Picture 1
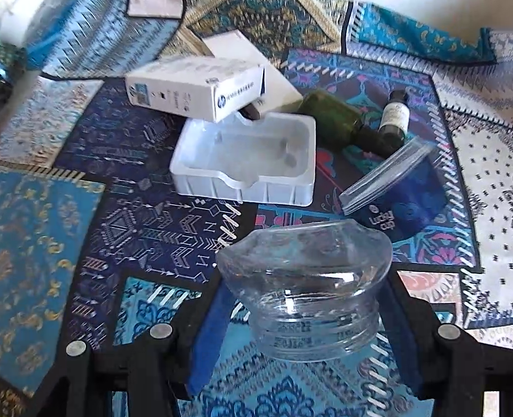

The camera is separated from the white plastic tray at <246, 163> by 25.2 cm.
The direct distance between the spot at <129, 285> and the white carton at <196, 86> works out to 15.2 cm.
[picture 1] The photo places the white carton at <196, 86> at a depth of 21.4 cm.
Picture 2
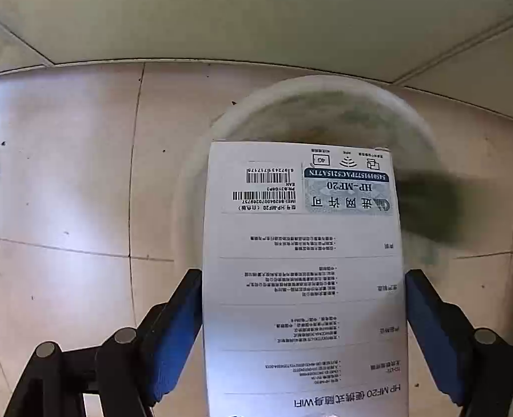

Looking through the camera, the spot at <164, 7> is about 18.6 cm away.
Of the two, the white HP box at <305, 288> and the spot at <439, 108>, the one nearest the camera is the white HP box at <305, 288>.
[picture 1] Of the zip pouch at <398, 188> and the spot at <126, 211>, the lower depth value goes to the zip pouch at <398, 188>.
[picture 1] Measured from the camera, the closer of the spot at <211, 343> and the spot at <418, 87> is the spot at <211, 343>.
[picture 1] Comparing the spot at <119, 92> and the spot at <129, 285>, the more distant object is the spot at <119, 92>.
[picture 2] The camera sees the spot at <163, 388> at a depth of 7.0 cm.
